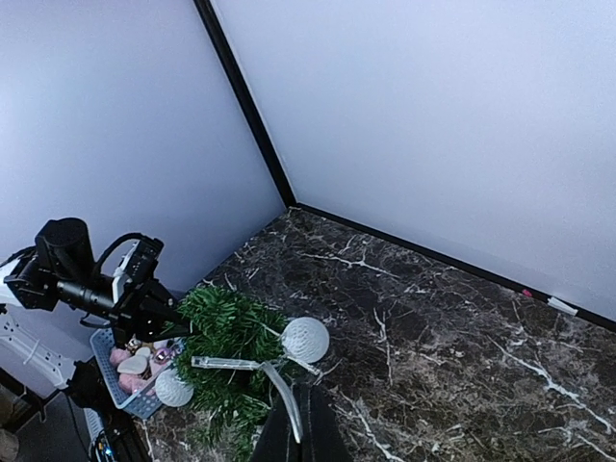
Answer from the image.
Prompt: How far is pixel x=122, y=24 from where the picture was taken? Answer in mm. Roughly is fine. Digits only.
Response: 596

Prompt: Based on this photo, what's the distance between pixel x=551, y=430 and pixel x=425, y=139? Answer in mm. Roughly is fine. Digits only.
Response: 525

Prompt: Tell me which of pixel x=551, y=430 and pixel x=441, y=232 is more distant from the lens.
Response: pixel x=441, y=232

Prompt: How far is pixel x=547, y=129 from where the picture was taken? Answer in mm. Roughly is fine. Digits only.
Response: 355

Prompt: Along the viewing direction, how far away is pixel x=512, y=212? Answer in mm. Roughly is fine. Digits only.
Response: 485

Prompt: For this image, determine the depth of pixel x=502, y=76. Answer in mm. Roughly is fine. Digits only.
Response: 362

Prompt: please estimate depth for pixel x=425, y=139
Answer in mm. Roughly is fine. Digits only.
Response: 542

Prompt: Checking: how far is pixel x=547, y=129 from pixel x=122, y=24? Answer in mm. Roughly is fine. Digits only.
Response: 871

